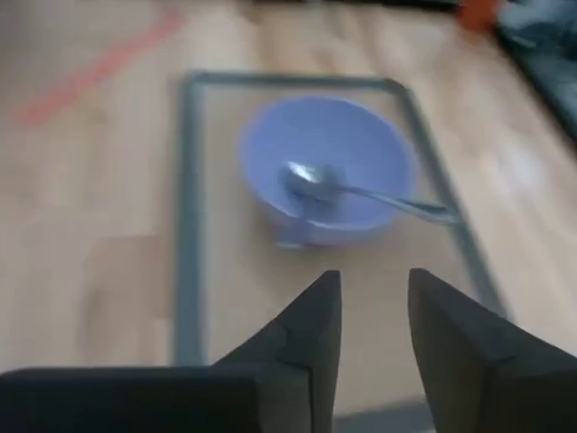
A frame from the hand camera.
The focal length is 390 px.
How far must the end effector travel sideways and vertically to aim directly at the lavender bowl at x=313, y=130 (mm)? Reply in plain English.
The offset is 39 mm left and 3 mm up.

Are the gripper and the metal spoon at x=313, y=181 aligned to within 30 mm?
No

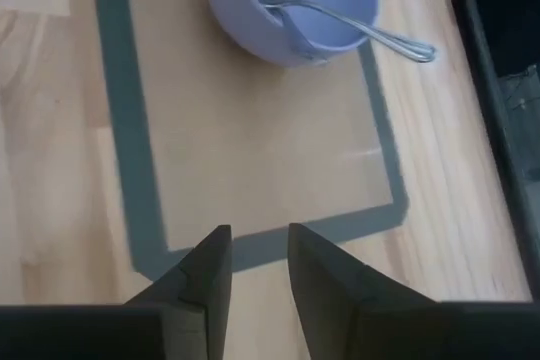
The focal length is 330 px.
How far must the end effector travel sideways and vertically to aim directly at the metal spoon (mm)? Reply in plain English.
The offset is 122 mm right and 62 mm up.

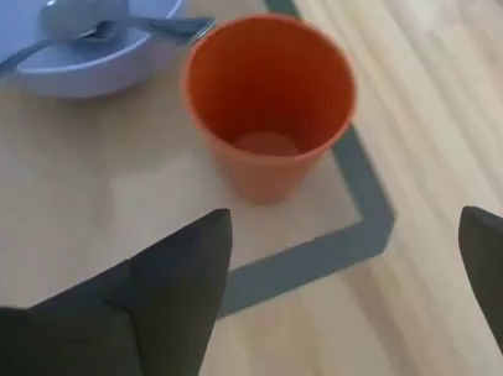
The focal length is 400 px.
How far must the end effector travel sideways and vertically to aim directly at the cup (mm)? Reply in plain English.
The offset is 37 mm left and 14 mm up.

